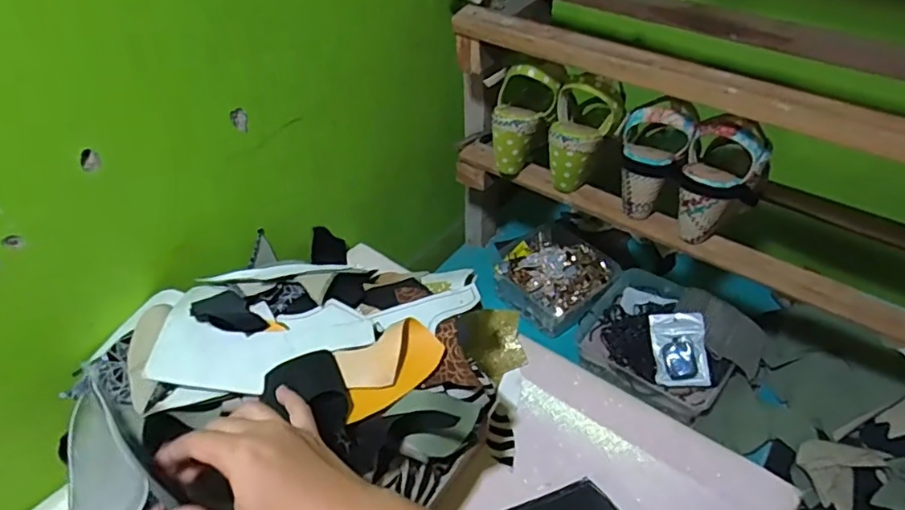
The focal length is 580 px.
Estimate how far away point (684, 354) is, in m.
0.796
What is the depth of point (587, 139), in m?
0.704
